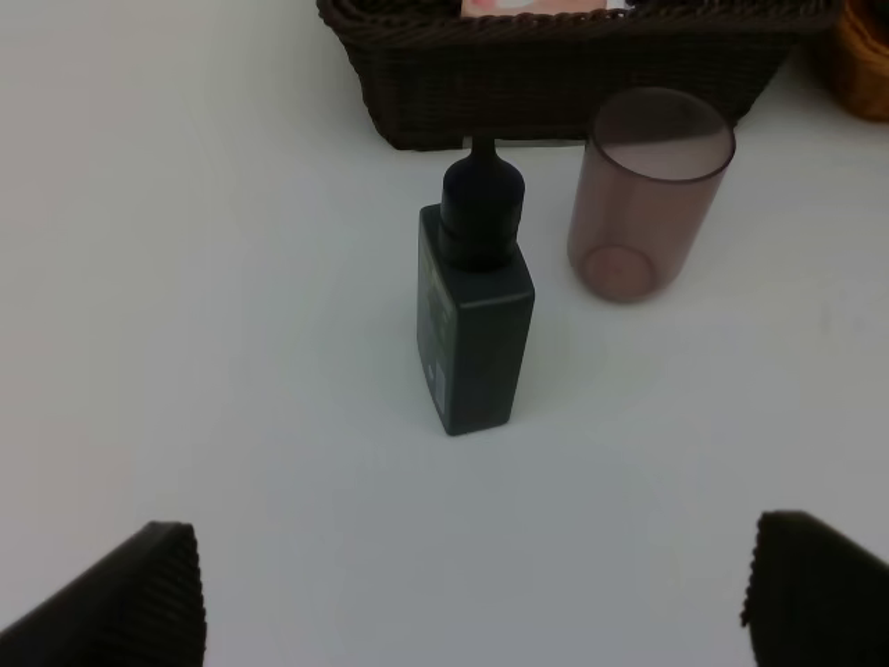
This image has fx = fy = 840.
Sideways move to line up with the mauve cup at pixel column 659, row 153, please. My estimate is 10.0 centimetres right.
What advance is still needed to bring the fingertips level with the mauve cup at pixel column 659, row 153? Roughly 31.3 centimetres.
